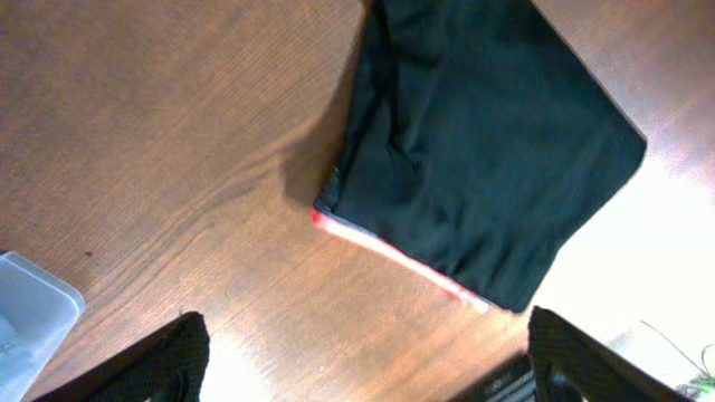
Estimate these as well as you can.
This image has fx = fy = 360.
Relative to where the hand is now, is the black garment near x=495, y=149 left or right?
Answer:
Right!
Give the depth of the black garment near x=495, y=149 relative to the camera.
Answer:
Somewhere near 26.4 cm.
